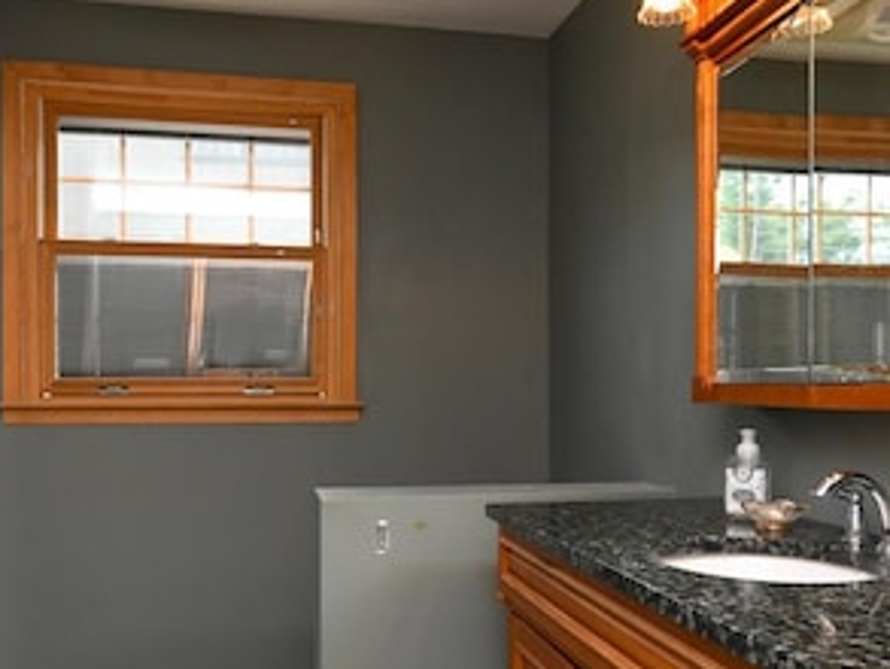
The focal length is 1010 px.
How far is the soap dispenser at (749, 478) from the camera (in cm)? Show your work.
Opposite edges: (746, 427), (746, 515)
Physical size ~ 19.1 cm
Size in pixels = 515 - 427 = 88 px
Depth = focal length * physical size / size in pixels = 1010 * 19.1 / 88 = 219.2 cm
